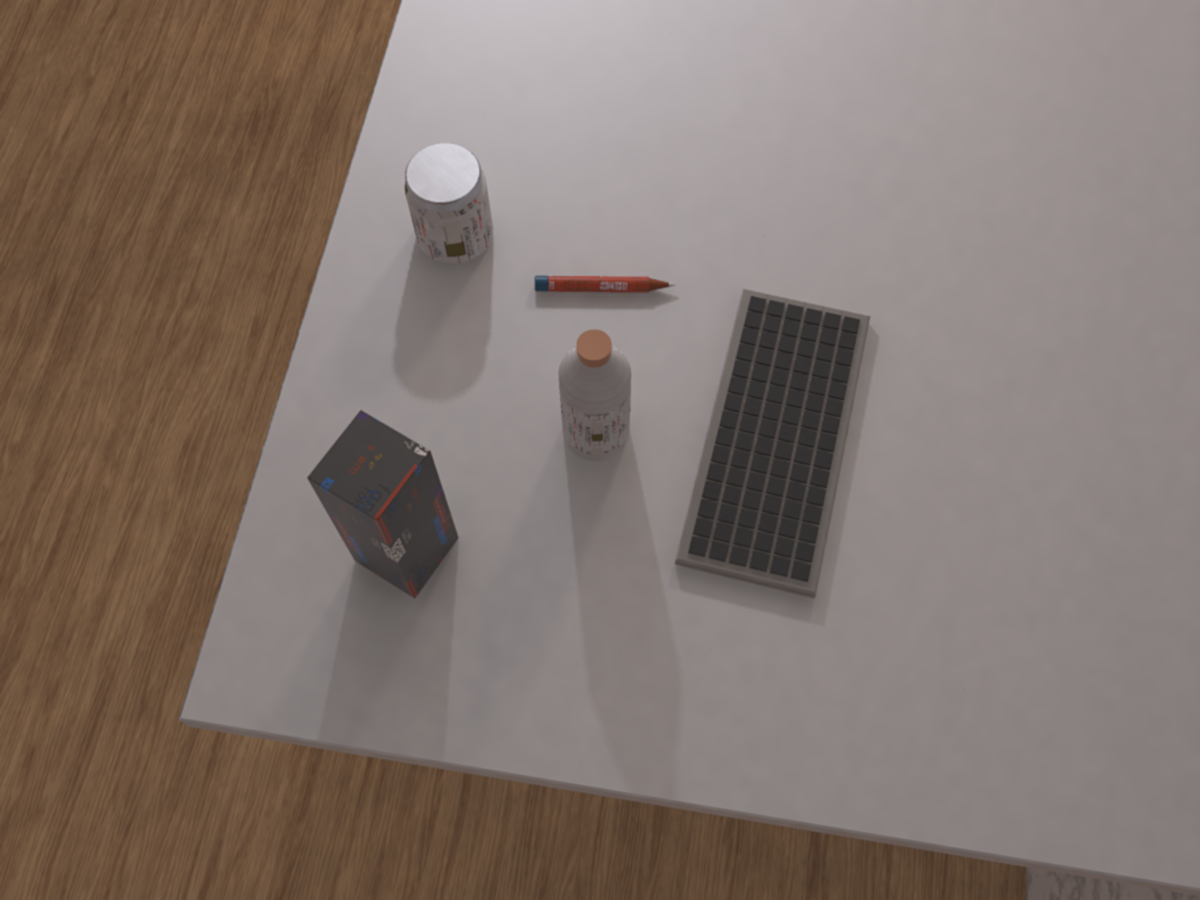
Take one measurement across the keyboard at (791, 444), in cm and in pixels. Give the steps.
Actual size ≈ 12.9 cm
Edges: (709, 425), (842, 457)
Size in the image = √((842 - 709)² + (457 - 425)²) = 137 px
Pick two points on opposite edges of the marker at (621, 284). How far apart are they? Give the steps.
Actual size ≈ 14.3 cm
Edges: (534, 284), (675, 284)
Size in the image = 675 - 534 = 141 px
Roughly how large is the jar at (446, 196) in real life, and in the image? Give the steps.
Actual size ≈ 11.8 cm
Edges: (438, 144), (458, 262)
Size in the image = √((458 - 438)² + (262 - 144)²) = 120 px
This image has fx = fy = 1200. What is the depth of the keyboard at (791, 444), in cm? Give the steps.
Depth = focal length × actual size / size in the image = 1200 × 12.9 / 137 = 113.0 cm
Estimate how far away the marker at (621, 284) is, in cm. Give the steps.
Depth = focal length × actual size / size in the image = 1200 × 14.3 / 141 = 121.7 cm
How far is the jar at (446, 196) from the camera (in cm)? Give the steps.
Depth = focal length × actual size / size in the image = 1200 × 11.8 / 120 = 118.0 cm
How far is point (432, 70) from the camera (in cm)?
135.6
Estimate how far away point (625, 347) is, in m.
1.204
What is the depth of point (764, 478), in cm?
112.5
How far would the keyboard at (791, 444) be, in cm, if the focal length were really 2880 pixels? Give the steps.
Depth = focal length × actual size / size in the image = 2880 × 12.9 / 137 = 271.2 cm
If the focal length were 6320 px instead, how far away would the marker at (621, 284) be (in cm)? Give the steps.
Depth = focal length × actual size / size in the image = 6320 × 14.3 / 141 = 641.0 cm
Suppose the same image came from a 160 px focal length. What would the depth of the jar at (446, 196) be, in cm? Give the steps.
Depth = focal length × actual size / size in the image = 160 × 11.8 / 120 = 15.7 cm
